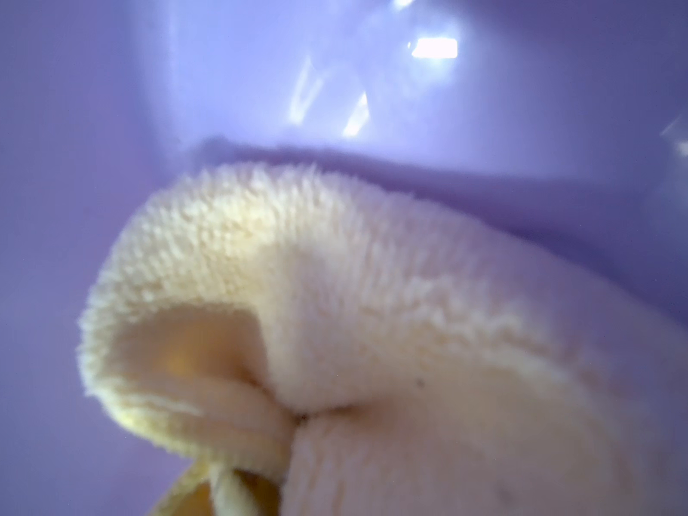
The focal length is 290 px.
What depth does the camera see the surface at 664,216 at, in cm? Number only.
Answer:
6.2
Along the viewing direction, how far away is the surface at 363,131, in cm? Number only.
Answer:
7.3
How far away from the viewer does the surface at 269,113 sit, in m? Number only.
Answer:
0.078
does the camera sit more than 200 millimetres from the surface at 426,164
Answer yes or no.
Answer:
No
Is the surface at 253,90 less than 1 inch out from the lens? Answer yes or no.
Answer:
No
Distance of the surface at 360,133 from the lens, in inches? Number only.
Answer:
2.9
